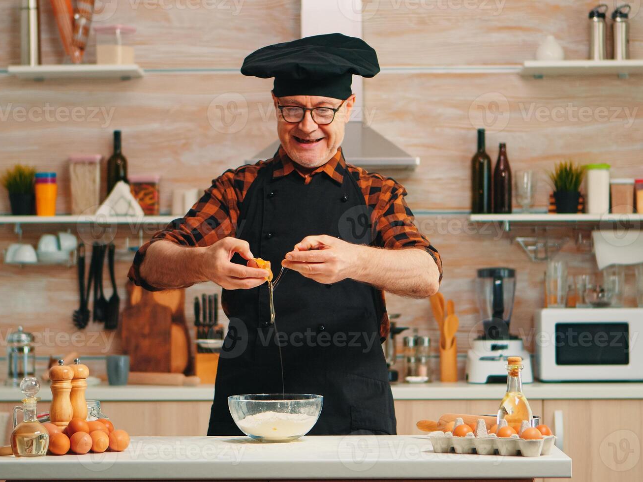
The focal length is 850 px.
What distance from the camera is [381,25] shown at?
3.79 m

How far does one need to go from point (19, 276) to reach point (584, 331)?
8.07 feet

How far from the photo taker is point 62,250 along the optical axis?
12.2ft

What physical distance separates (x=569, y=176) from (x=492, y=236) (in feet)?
1.39

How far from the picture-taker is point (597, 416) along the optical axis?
3.26 m

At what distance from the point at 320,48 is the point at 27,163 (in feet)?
7.54

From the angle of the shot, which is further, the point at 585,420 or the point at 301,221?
the point at 585,420

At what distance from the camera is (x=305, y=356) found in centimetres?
191

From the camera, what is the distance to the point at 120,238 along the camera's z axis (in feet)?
12.5

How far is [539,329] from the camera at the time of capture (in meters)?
3.50

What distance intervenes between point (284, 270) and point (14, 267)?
2.21 meters

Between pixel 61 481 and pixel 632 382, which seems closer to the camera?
pixel 61 481

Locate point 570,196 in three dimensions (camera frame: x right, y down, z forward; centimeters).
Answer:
(105, -19, 357)

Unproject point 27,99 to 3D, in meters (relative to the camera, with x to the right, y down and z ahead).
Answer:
(-1.33, -0.64, 3.85)

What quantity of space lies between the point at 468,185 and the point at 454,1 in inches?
32.5

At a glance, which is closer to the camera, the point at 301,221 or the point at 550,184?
the point at 301,221

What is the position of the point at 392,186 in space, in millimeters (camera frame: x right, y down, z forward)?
(175, -133, 2077)

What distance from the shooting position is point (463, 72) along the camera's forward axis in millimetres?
3766

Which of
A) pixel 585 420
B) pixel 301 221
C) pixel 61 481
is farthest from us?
pixel 585 420

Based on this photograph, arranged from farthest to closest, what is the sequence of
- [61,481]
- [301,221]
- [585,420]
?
[585,420] → [301,221] → [61,481]

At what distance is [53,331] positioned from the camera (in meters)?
3.79

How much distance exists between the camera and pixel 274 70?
1.84 meters

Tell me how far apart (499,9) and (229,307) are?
2.36 metres
